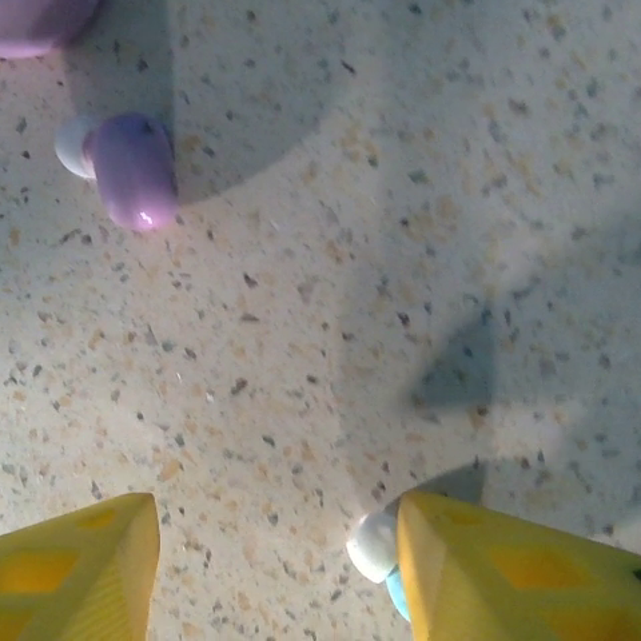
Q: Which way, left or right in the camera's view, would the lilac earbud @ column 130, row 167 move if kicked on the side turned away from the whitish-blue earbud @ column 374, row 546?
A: right
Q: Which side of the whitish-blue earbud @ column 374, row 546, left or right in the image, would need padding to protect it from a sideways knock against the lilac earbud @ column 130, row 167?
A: left
